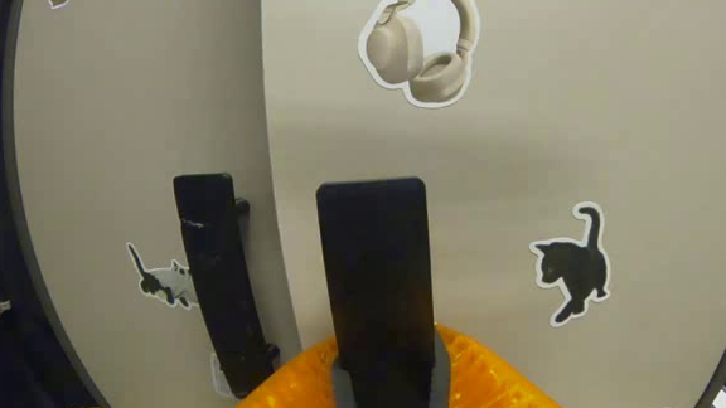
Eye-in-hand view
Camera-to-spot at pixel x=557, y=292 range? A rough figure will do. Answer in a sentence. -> It's about 159 millimeters away.
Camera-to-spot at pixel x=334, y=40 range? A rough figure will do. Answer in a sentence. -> It's about 137 millimeters away.
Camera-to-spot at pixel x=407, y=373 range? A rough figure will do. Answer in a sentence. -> It's about 119 millimeters away.
